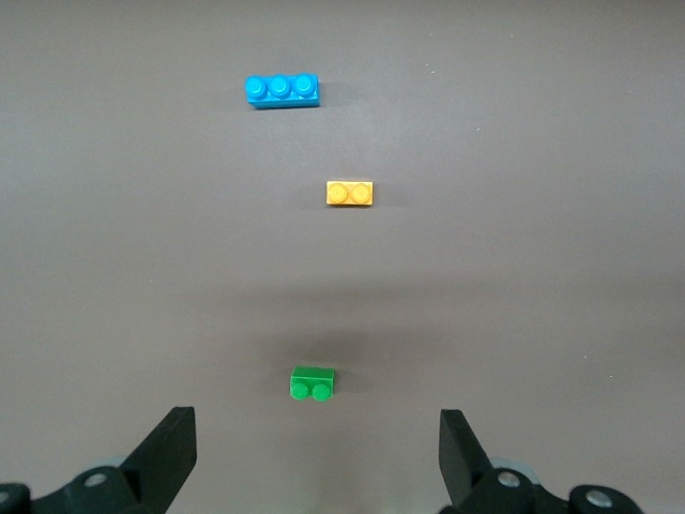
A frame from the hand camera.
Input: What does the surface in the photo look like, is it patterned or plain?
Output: It is a plain grey surface with soft shadows and a few tiny pale specks.
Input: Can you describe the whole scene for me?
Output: Three toy building bricks, one blue, one yellow and one green, lie spread out on a plain grey surface. Two dark gripper fingers reach in from the bottom left and bottom right corners.
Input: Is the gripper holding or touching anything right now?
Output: No, the gripper's fingers are open and not holding or touching anything.
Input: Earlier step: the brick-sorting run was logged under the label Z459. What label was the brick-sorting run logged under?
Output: The run was logged under the label Z459.
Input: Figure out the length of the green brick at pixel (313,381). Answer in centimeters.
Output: 6
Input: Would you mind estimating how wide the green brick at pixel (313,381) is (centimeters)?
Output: 4
